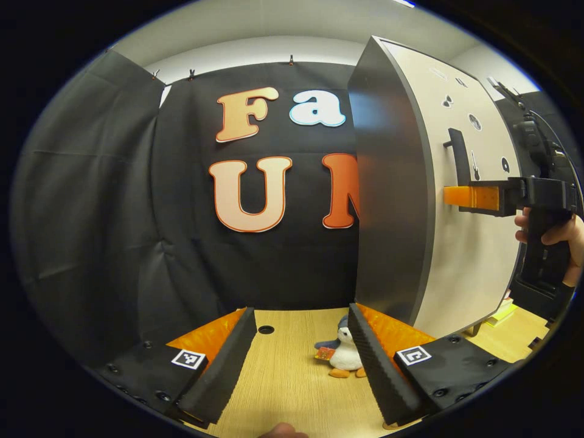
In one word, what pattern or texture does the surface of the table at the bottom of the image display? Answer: Woodgrain
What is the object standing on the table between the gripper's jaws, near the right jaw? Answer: It is a toy penguin.
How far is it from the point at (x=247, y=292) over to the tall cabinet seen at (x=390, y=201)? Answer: 67.9 cm.
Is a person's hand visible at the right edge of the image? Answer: Yes, a person's hand is visible at the right edge of the image.
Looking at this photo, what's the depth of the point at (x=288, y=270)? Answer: 73.3 cm.
